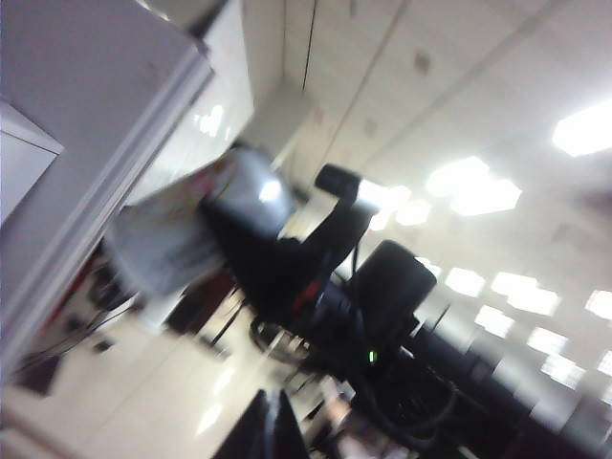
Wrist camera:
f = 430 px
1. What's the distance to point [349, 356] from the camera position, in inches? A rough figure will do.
14 inches
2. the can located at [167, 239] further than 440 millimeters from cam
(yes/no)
no
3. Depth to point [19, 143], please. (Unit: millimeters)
743 millimeters
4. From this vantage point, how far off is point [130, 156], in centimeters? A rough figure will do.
90 centimeters
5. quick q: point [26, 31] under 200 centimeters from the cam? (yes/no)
yes
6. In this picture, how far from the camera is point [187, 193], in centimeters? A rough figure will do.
28 centimeters
